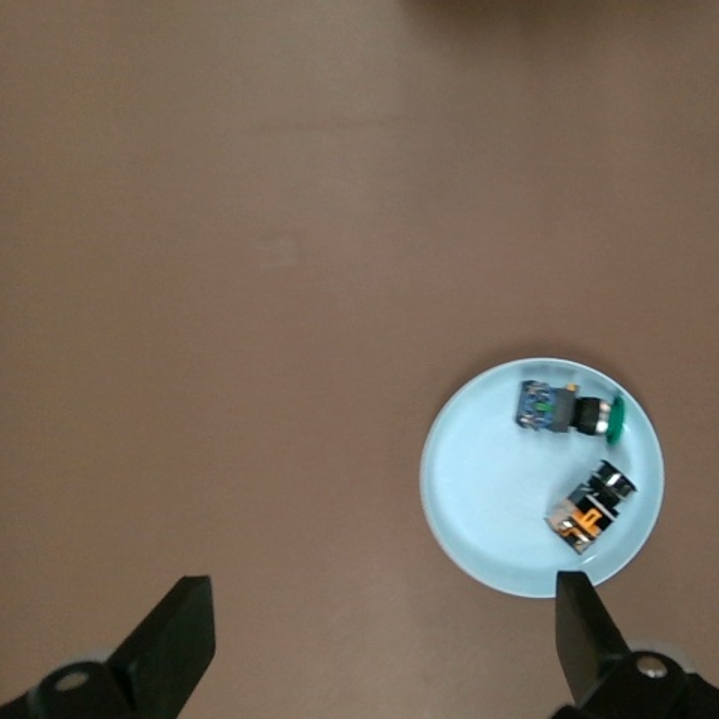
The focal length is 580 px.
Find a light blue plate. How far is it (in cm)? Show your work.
Position in the image: (495, 475)
Edges: (421, 477), (662, 477)
Size in pixels = 662 - 421 = 241 px
Real size: about 18.2 cm
Distance = focal length * real size / size in pixels = 580 * 18.2 / 241 = 43.8 cm
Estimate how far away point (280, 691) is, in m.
0.466
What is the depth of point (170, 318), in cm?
46.2
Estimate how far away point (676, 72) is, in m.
0.445
